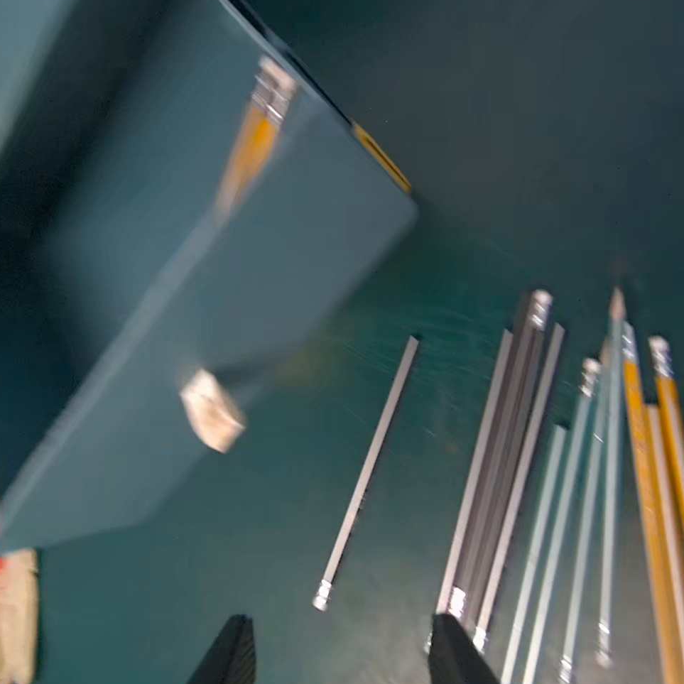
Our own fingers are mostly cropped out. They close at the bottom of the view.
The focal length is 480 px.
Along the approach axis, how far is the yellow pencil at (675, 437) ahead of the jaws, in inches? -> About 5.6 inches
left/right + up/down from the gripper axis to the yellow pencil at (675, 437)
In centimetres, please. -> 16.7 centimetres to the right; 4.1 centimetres down
